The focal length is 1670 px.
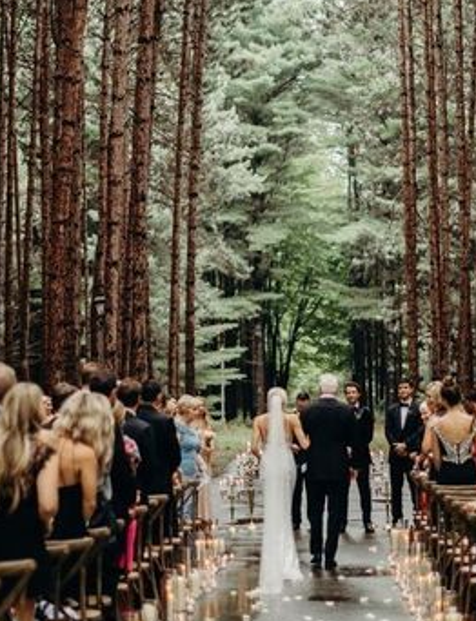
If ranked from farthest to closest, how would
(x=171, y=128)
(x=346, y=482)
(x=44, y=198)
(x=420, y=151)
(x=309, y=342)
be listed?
(x=309, y=342), (x=420, y=151), (x=171, y=128), (x=44, y=198), (x=346, y=482)

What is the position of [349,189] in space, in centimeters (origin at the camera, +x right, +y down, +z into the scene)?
(469, -507, 7000)

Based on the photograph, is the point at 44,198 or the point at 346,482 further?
the point at 44,198

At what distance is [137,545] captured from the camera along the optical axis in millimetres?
14254

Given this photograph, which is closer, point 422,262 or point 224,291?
point 422,262

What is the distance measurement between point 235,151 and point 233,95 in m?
8.48

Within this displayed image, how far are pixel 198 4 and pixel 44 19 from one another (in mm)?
3428

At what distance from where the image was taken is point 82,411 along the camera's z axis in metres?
10.3

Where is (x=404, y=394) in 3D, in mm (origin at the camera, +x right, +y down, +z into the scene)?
(2359, 1198, 23710)

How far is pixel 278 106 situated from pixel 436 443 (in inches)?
1782

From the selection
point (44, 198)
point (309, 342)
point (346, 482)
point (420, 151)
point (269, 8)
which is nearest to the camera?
point (346, 482)

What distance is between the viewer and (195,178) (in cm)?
3443

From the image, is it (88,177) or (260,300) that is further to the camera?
(260,300)

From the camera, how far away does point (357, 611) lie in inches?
599

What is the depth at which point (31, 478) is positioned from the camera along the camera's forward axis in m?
9.05

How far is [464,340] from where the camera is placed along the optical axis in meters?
36.8

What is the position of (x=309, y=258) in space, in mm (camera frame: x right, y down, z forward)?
(3050, -2201, 70923)

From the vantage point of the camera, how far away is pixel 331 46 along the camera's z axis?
61.1 m

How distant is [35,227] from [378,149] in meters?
13.5

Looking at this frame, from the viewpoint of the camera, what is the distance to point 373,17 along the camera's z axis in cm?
4650

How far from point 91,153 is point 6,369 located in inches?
1410

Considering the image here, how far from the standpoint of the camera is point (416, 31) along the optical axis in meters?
50.2

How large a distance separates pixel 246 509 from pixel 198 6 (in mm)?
11082
